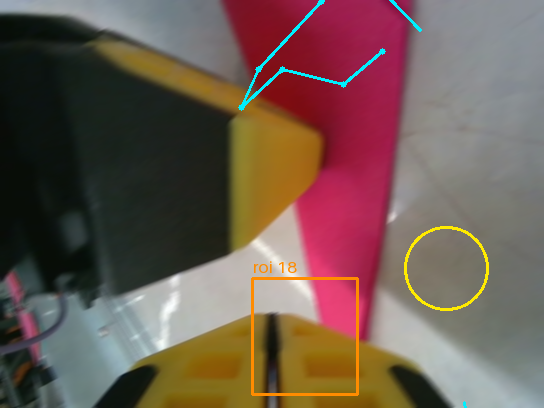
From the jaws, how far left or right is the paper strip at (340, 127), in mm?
Right by 20 mm.
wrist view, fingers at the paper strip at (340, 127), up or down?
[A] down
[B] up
[B]
